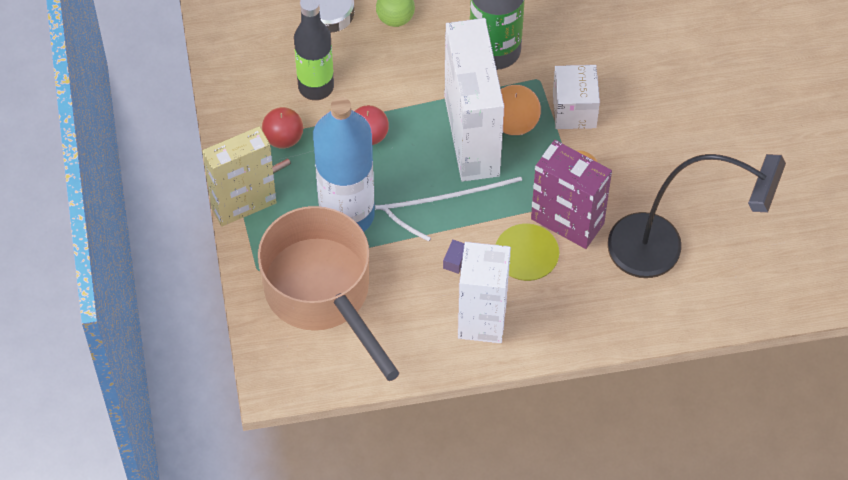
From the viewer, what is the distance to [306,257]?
3414 mm

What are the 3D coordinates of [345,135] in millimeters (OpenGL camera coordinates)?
(-117, 155, -3215)

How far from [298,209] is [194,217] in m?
0.906

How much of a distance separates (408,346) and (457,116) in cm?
37.4

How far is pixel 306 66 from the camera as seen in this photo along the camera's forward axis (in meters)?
3.485

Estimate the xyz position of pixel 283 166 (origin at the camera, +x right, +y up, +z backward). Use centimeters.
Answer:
(-22.7, 11.9, -349.3)

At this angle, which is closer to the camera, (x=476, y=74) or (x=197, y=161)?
(x=476, y=74)

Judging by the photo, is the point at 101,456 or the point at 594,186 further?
the point at 101,456

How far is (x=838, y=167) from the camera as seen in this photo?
11.496 feet

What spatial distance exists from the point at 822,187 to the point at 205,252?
127.7 centimetres

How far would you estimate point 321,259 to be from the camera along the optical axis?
3.412 m

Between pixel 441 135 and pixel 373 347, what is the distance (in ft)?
1.553

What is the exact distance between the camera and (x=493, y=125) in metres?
3.358

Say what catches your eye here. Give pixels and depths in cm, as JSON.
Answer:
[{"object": "pot", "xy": [319, 274], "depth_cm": 339.9}, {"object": "coaster", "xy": [530, 251], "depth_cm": 342.0}]

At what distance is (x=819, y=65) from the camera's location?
11.822 ft

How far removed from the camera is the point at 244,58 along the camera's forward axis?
360.9cm

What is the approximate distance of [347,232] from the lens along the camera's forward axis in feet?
11.097

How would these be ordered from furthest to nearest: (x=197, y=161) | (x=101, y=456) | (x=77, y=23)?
1. (x=197, y=161)
2. (x=101, y=456)
3. (x=77, y=23)
